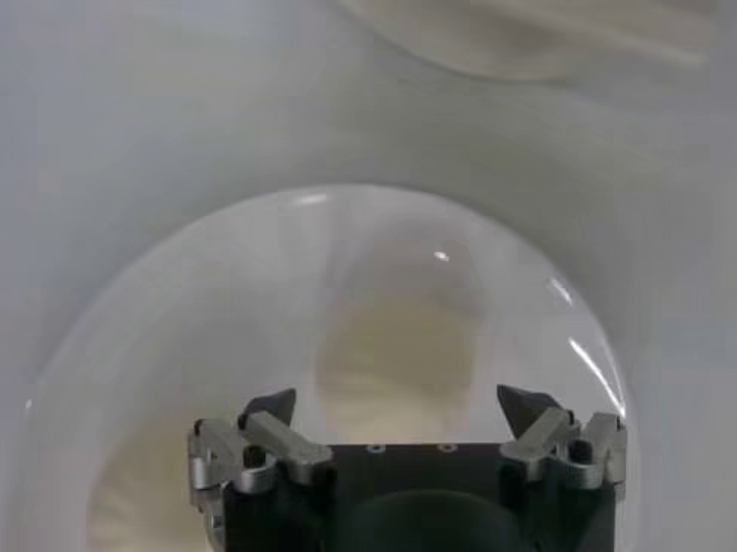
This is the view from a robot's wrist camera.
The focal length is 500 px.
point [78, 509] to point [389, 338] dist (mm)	168
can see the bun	Yep
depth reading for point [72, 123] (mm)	239
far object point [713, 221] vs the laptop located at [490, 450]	Can't see any laptop
